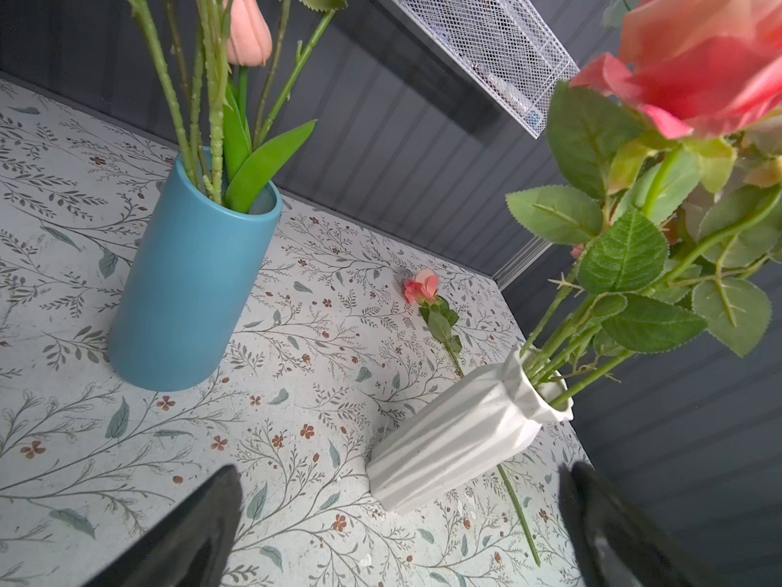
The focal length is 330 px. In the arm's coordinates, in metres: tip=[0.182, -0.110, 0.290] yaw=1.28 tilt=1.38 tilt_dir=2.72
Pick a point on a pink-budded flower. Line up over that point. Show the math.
Pink-budded flower: at (250, 37)
Where the gripper would land: below the picture
Gap right in the picture ≈ -0.114 m
Gap up in the picture ≈ 0.186 m
Picture right, in the arm's axes = (cos(yaw), sin(yaw)) = (cos(1.28), sin(1.28)) = (0.287, 0.958)
Picture up, in the arm's axes = (-sin(yaw), cos(yaw)) = (-0.958, 0.287)
Move = gap right × picture right + gap up × picture up = -0.114 × (0.287, 0.958) + 0.186 × (-0.958, 0.287) = (-0.211, -0.056) m
Target = tip + move = (0.182, -0.110) + (-0.211, -0.056) = (-0.029, -0.166) m
Distance to move = √((-0.211)² + (-0.056)²) = 0.218 m
Lined up to begin with (within 0.02 m)? 0.218 ≥ 0.02, so no
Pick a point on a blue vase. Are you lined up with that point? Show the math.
Blue vase: at (202, 249)
Where the gripper would land: below the picture
Gap right in the picture ≈ -0.098 m
Gap up in the picture ≈ 0.153 m
Picture right, in the arm's axes = (cos(yaw), sin(yaw)) = (cos(1.28), sin(1.28)) = (0.287, 0.958)
Picture up, in the arm's axes = (-sin(yaw), cos(yaw)) = (-0.958, 0.287)
Move = gap right × picture right + gap up × picture up = -0.098 × (0.287, 0.958) + 0.153 × (-0.958, 0.287) = (-0.175, -0.050) m
Target = tip + move = (0.182, -0.110) + (-0.175, -0.050) = (0.007, -0.160) m
Distance to move = √((-0.175)² + (-0.050)²) = 0.182 m
Lined up (within 0.02 m)? 0.182 ≥ 0.02, so no
